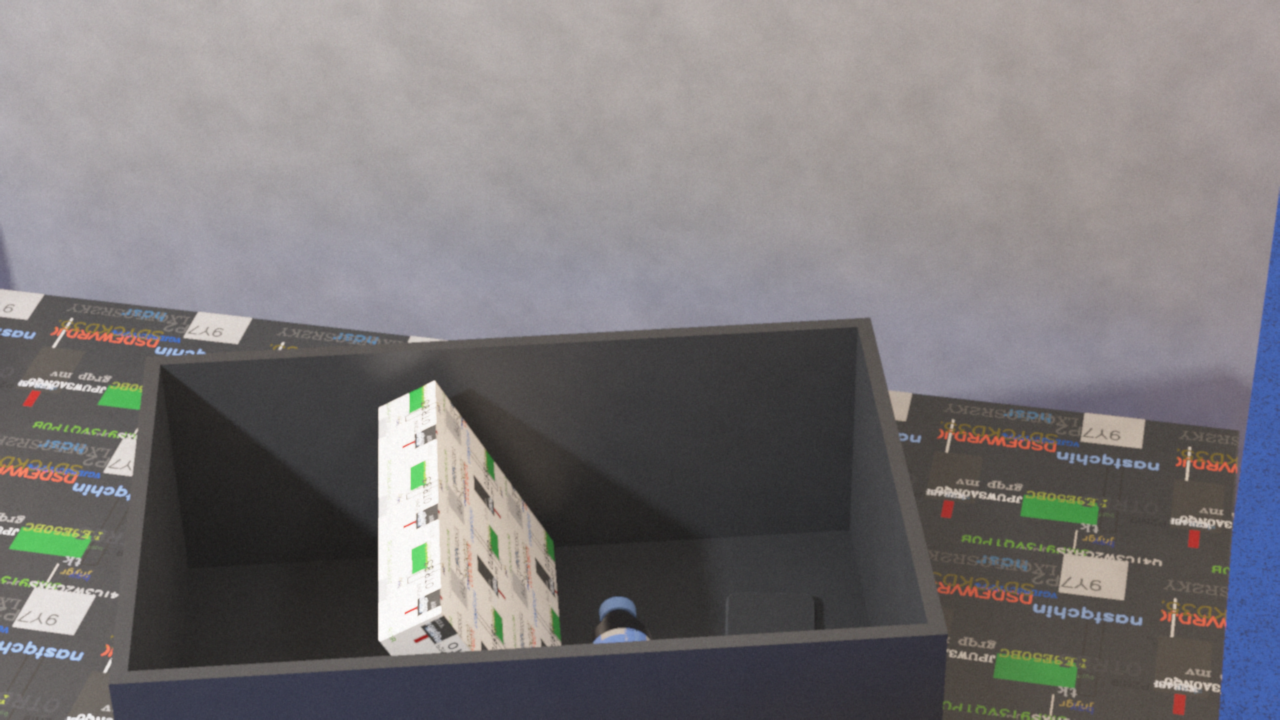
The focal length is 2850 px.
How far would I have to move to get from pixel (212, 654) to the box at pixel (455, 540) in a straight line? About 0.29 metres
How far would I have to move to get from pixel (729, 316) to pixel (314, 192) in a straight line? About 0.43 metres
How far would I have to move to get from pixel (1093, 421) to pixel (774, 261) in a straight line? About 0.35 metres
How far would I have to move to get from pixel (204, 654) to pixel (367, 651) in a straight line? About 0.14 metres
